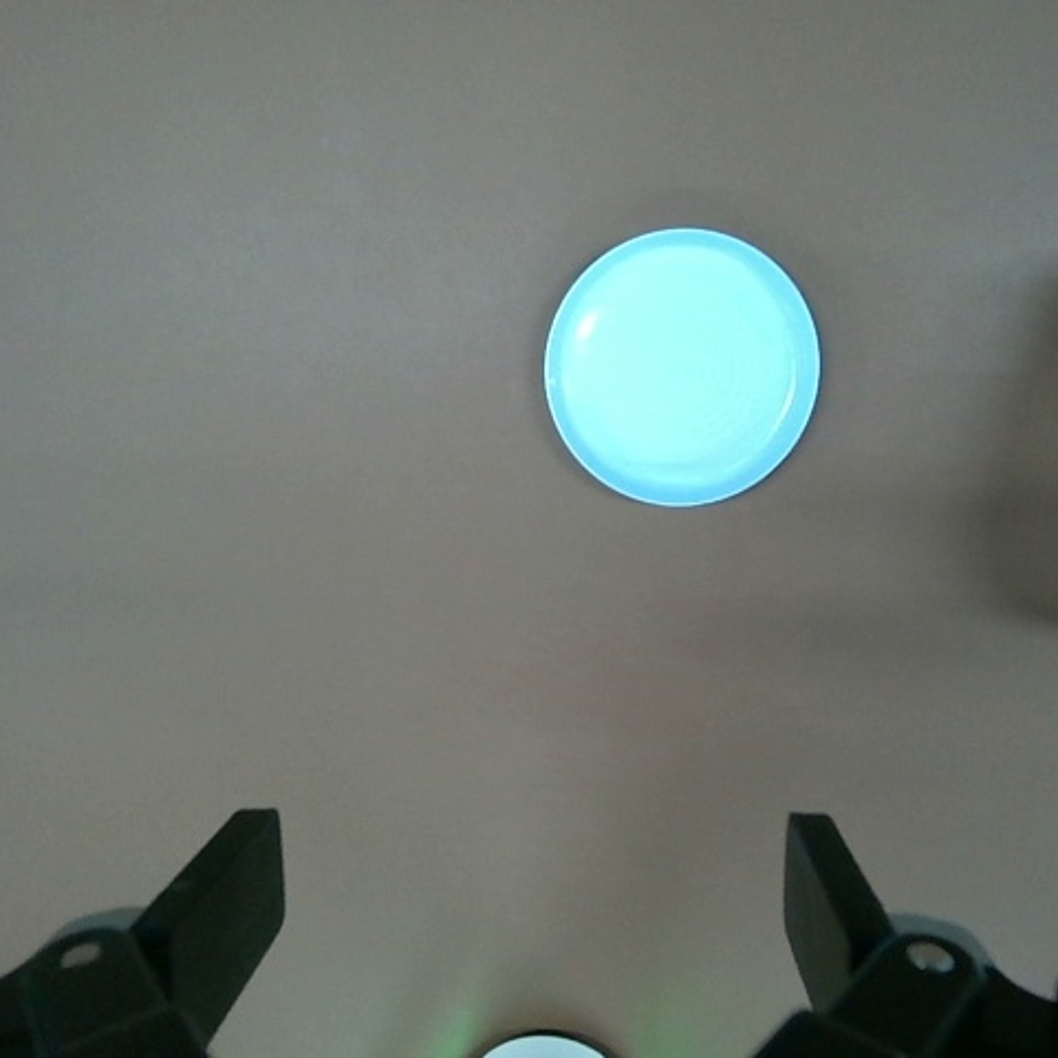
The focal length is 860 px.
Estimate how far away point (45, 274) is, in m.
0.615
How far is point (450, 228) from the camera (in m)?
0.591
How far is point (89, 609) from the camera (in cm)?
66.2
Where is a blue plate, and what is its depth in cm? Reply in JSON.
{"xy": [684, 342], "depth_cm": 58.8}
